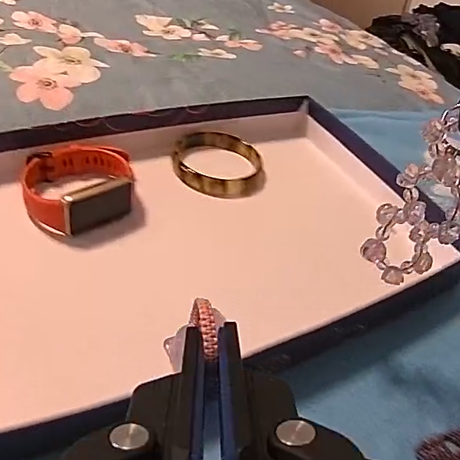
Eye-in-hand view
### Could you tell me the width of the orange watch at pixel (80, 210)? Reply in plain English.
Probably around 6.1 centimetres.

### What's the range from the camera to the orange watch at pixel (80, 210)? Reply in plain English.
It's 24.8 centimetres away.

